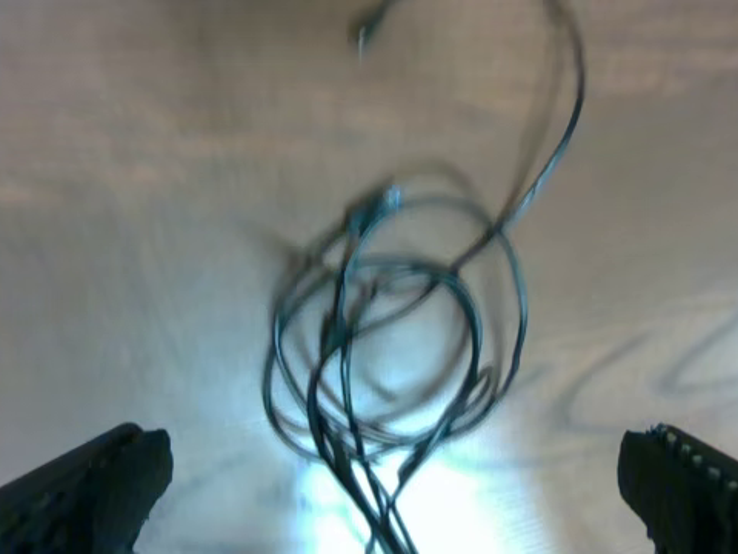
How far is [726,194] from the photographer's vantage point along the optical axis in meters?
0.375

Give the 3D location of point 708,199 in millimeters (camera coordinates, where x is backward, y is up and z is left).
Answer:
(-372, 61, -264)

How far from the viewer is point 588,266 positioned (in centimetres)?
36.0

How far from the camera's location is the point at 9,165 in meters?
0.290

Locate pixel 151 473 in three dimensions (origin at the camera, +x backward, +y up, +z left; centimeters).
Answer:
(-9.1, -3.5, 3.9)

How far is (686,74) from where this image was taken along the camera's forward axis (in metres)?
0.358

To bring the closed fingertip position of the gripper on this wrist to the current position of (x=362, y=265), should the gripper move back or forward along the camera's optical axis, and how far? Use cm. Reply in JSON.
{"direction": "forward", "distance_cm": 23.5}

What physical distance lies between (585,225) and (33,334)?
0.364 m

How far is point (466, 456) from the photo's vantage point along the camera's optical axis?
1.176 feet

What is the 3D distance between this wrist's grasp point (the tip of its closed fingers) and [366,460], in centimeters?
26.7

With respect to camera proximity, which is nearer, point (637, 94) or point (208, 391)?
point (208, 391)

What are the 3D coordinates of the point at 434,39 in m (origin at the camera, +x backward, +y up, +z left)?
(-0.323, 0.155, -0.043)

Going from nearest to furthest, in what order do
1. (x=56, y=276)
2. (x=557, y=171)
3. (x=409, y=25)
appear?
(x=56, y=276) < (x=409, y=25) < (x=557, y=171)

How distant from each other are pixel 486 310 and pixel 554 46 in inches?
7.43

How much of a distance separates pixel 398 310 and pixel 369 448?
0.322ft

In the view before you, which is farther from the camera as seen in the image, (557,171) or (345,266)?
(557,171)

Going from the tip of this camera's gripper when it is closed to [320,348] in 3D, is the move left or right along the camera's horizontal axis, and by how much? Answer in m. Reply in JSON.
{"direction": "left", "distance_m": 0.036}

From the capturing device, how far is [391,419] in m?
0.345

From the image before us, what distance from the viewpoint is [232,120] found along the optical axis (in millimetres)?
307

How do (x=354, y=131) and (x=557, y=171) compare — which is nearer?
(x=354, y=131)

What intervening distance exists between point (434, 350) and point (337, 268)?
88mm

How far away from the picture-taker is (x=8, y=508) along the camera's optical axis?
6.5cm

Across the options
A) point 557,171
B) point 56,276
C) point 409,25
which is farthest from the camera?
point 557,171

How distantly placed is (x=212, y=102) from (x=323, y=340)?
0.531 feet

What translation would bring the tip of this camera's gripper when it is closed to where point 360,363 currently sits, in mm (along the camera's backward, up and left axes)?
(-242, -24, 10)

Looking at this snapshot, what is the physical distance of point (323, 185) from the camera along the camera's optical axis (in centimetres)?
32.0

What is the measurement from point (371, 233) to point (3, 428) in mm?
247
